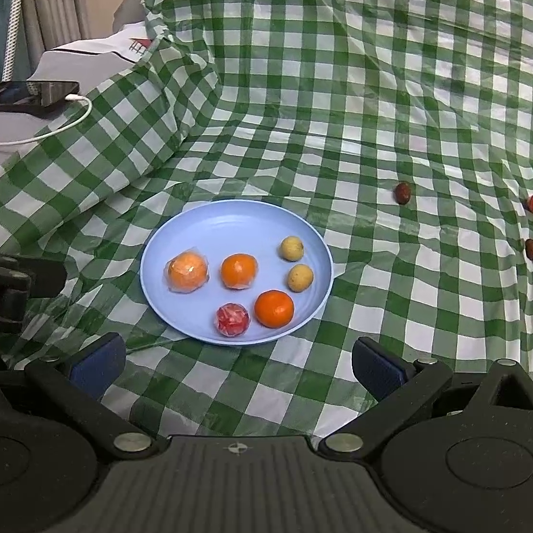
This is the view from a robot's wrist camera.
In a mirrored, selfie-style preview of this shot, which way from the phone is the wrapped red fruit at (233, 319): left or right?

Left

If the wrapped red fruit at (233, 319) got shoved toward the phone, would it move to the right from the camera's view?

No

